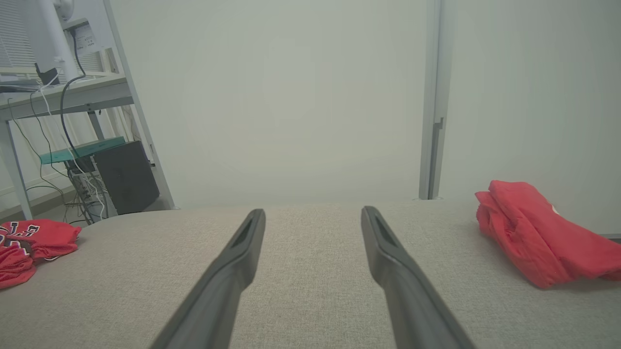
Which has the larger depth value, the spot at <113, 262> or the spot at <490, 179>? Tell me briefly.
My answer is the spot at <490, 179>.
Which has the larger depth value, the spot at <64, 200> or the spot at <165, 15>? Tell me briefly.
My answer is the spot at <64, 200>.
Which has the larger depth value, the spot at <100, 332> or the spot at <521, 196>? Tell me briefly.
My answer is the spot at <521, 196>.
